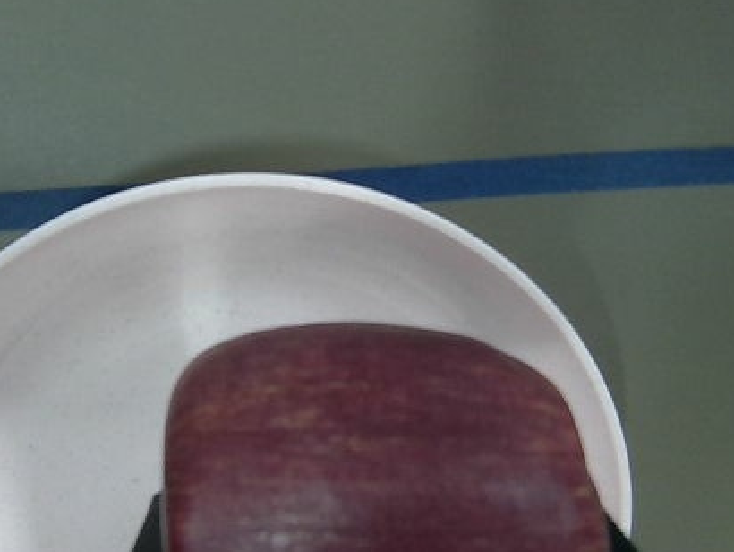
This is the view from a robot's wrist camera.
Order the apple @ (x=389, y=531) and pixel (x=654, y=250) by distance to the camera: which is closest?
The apple @ (x=389, y=531).

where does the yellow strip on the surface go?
the strip is actually blue, and it runs across the surface from left to right, passing behind the dish.

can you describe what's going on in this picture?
a dark red, streaky object that looks like an apple is close to the camera, with bits of black gripper showing on either side of it. behind it is a round, pale bowl or plate with a white rim. that sits on a dull grey-green surface with a strip of blue tape running across it.

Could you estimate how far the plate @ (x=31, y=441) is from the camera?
0.21 metres.

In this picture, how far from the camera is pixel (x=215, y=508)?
0.12 metres.

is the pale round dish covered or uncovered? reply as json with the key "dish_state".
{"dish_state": "uncovered"}

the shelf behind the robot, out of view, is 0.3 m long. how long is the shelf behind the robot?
0.3 m long

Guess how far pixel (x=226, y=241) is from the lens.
0.20 metres.

